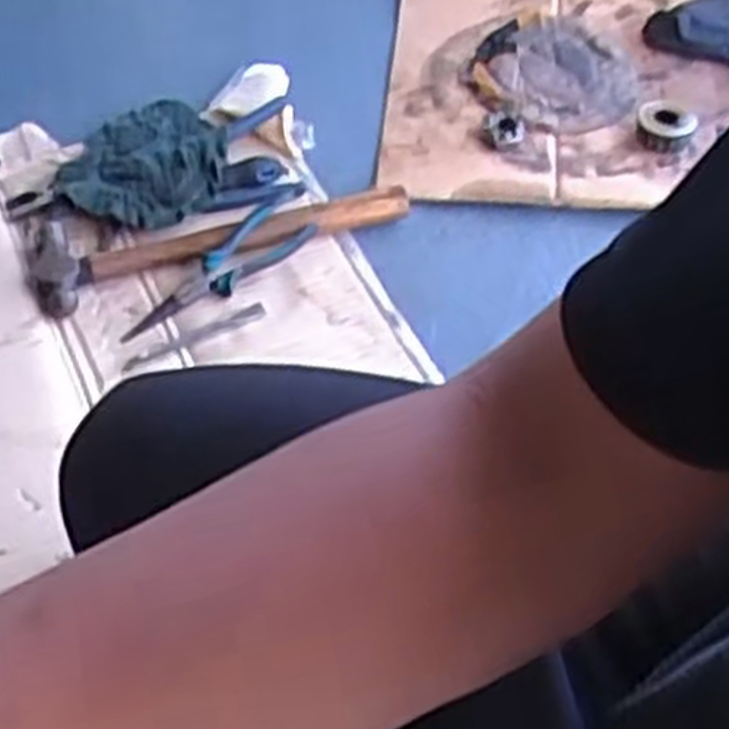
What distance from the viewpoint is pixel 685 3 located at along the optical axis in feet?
4.28

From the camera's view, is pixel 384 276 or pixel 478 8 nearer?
pixel 384 276

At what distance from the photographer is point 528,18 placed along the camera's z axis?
4.217 feet

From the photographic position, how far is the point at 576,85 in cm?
121.6

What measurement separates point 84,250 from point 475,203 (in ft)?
1.23

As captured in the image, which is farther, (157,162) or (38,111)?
(38,111)

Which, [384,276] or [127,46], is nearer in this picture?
[384,276]

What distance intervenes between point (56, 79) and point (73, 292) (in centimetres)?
74.3

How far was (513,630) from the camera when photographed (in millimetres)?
338

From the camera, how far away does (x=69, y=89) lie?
5.437ft

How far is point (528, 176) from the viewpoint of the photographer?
3.720ft

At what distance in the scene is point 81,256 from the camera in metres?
1.01

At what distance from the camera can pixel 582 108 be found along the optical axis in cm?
120.0

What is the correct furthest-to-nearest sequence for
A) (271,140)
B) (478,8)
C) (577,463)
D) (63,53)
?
(63,53), (478,8), (271,140), (577,463)

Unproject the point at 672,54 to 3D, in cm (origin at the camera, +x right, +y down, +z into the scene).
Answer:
(33.9, -34.1, 125.9)

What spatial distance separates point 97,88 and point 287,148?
66.6 cm

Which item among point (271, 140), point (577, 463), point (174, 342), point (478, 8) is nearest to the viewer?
point (577, 463)

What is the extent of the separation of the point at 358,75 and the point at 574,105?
83.6 cm

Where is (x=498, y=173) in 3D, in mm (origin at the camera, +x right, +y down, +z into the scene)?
(133, -190, 1133)

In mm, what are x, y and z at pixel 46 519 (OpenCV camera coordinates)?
(-242, 118, 869)

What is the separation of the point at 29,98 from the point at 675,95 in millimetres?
921

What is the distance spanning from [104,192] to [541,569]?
0.81 m

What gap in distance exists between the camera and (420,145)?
1.15m
